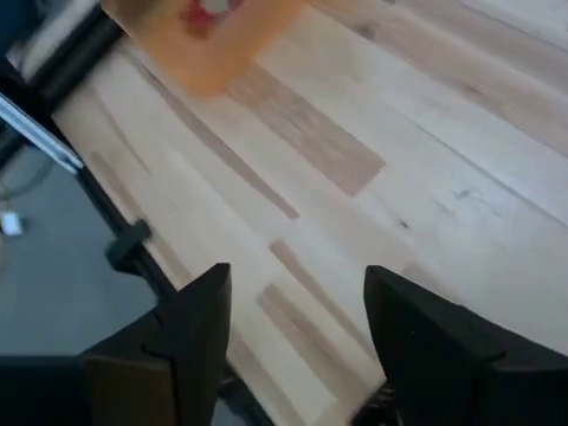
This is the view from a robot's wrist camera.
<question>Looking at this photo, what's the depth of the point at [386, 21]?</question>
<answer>39.8 cm</answer>
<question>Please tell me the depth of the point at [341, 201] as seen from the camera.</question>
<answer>36.0 cm</answer>
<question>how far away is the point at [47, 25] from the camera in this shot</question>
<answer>56.1 cm</answer>
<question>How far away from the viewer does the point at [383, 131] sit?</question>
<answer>36.6 cm</answer>
